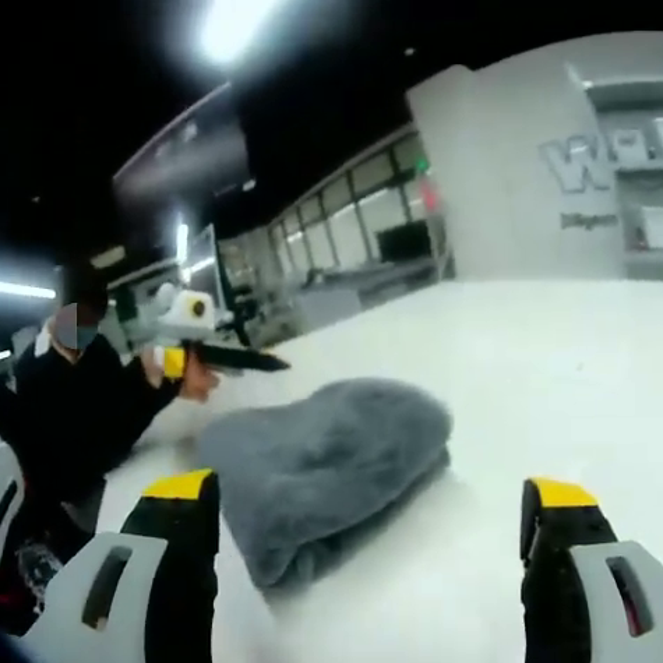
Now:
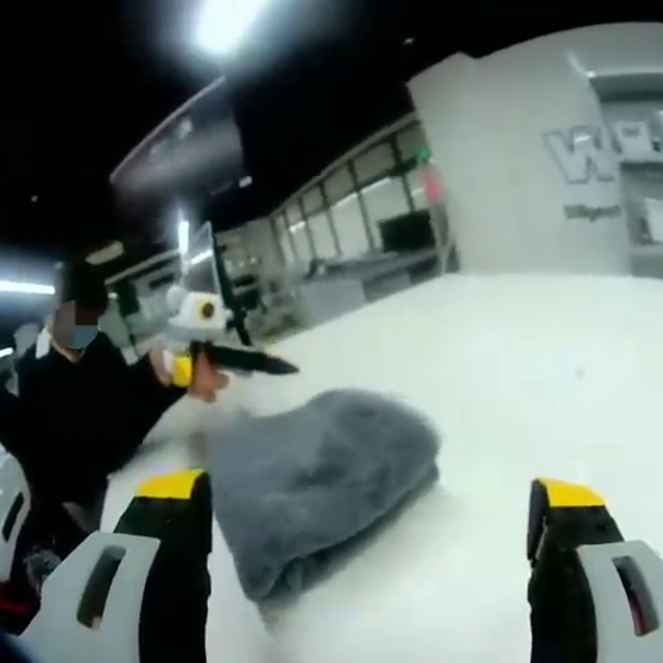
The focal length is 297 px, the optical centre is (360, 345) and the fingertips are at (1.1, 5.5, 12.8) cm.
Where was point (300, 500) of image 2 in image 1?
[308, 481]
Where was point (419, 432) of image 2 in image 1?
[429, 413]
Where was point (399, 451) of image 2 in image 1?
[410, 431]
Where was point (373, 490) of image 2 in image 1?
[384, 470]
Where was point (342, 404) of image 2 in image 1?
[349, 390]
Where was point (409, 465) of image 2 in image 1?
[420, 448]
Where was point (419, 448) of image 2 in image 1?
[430, 429]
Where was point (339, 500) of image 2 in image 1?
[348, 481]
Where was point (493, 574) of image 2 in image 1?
[498, 567]
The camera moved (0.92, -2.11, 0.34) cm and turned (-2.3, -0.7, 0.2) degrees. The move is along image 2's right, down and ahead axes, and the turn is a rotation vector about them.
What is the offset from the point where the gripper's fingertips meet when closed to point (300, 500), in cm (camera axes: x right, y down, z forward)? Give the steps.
Same point in image 1: (308, 481)
Lens distortion: too large to triangulate
Depth: about 17.0 cm
Right of the camera: about -3.9 cm
Down from the camera: about 10.0 cm
From the fingertips = (right, down, depth) - fingertips = (-3.9, 10.0, 17.0) - (1.1, 5.5, 12.8) = (-5.0, 4.5, 4.2) cm
Would closing now pinch that exact spot? no
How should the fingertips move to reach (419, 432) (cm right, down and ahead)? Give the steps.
Same point in image 1: (429, 413)
Lens distortion: small
With the camera's turn undone = (429, 413) rotated by (2.3, 0.7, -0.2) degrees = (432, 400)
Disparity in y = 400 - 432 = -32 px
Pixels from centre = 400 - 345 = 55 px
Depth = (focal length * move down - pixels from centre * move ahead) / disparity = (297 * (-2.11) - 55 * 0.34) / (-32) = (-626.67 - 18.7) / (-32) = -645.37 / (-32) = 20.2 cm
Right of the camera: about 4.2 cm
Down from the camera: about 6.1 cm
From the fingertips = (right, down, depth) - fingertips = (4.2, 6.1, 20.2) - (1.1, 5.5, 12.8) = (3.1, 0.6, 7.4) cm
Would closing now pinch that exact spot? no
